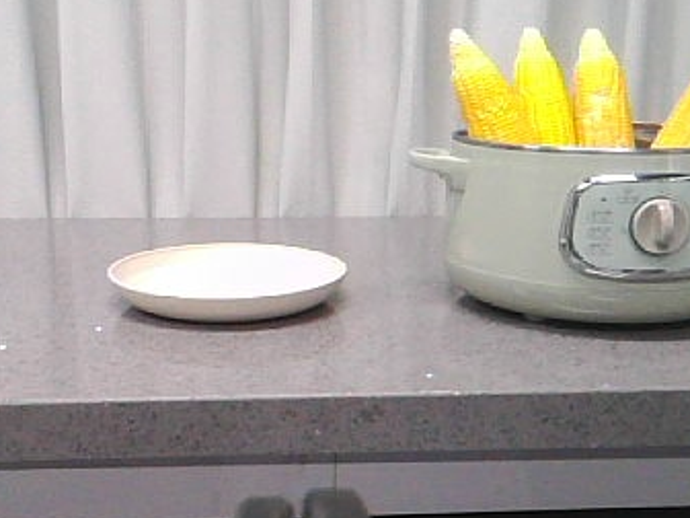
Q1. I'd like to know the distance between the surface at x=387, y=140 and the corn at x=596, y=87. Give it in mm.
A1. About 377 millimeters.

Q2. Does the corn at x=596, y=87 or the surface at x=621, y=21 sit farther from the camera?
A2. I'd go with the surface at x=621, y=21.

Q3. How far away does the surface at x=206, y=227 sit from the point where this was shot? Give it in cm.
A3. About 116.4 centimeters.

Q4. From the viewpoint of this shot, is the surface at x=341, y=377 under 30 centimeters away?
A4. No.

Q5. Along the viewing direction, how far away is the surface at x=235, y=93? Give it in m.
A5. The depth is 1.195 meters.

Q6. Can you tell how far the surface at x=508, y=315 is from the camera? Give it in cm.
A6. 79.3 centimeters from the camera.

